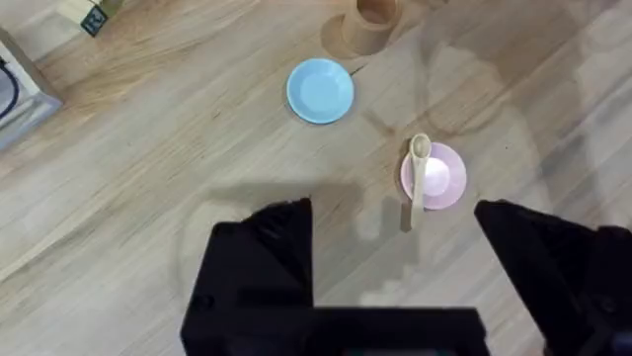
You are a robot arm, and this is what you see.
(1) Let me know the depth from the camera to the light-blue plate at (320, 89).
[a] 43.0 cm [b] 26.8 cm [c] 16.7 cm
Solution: a
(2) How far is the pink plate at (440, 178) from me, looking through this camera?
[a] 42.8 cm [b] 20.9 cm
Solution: a
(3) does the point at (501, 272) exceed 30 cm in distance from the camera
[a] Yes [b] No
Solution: a
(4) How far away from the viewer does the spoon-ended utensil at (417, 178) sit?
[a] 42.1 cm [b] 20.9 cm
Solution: a
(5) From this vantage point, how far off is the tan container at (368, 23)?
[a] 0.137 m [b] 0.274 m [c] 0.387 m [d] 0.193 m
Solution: c
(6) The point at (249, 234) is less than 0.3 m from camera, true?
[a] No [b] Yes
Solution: b
